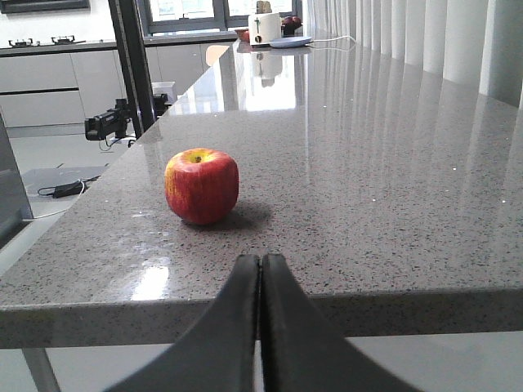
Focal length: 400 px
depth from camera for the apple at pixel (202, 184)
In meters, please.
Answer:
0.357 meters
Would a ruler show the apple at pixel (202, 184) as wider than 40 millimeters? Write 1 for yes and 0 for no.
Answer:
1
